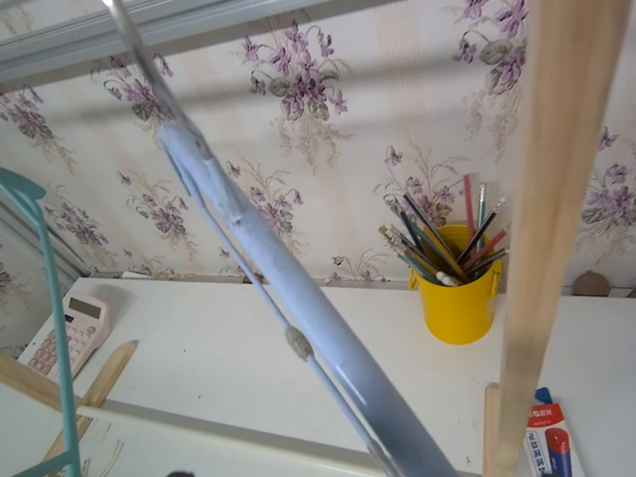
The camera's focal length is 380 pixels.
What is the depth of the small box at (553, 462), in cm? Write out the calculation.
True size ≈ 4.8 cm
Endpoints: (530, 471), (576, 454)
Size in pixels = sqrt((576 - 530)^2 + (471 - 454)^2) = 49 px
Distance = focal length * true size / size in pixels = 380 * 4.8 / 49 = 37.2 cm
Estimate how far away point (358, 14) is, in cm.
35.6
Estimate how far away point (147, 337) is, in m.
0.643
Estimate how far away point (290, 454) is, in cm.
46.1
